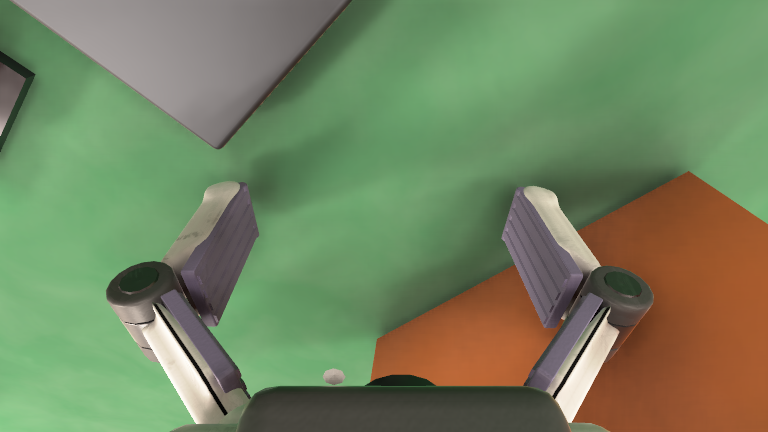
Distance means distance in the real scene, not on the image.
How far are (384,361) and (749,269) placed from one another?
14.3 cm

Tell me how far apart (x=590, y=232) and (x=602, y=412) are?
0.07 metres

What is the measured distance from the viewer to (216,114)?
0.10 m

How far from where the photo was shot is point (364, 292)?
0.594 feet

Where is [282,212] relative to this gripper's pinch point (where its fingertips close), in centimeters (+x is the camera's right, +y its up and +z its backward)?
(-4.1, -0.1, -1.2)

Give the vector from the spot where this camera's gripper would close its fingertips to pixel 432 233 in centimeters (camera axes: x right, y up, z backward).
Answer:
(2.2, -1.0, -2.0)

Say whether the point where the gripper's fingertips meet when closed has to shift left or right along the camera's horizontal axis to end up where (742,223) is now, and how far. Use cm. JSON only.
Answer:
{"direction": "right", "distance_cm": 10.7}

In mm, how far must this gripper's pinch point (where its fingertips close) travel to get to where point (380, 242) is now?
27

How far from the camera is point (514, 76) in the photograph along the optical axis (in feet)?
0.38

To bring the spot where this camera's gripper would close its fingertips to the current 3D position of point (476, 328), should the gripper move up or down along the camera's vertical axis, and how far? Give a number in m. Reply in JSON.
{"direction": "down", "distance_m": 0.050}

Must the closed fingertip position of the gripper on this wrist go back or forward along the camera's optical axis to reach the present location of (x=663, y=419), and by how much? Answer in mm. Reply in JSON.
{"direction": "back", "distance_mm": 49}

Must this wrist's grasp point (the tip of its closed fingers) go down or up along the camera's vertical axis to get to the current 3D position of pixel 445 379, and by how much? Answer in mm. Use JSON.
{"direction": "down", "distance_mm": 69}

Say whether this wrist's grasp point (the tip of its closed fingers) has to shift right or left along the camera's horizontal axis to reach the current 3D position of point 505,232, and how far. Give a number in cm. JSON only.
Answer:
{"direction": "right", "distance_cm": 4.8}

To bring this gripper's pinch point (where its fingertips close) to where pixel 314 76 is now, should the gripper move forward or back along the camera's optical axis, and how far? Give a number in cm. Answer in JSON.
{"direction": "back", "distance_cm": 2.2}

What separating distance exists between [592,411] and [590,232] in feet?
0.23

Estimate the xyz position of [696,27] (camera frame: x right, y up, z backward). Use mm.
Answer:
(93, 56, -106)

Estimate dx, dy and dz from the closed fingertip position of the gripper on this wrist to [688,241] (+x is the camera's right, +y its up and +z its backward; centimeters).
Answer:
(9.8, -1.1, 2.2)

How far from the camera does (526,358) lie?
126mm

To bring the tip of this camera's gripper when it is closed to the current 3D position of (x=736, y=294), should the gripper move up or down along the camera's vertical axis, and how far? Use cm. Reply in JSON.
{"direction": "down", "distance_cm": 2.3}

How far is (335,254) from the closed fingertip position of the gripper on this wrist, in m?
0.04
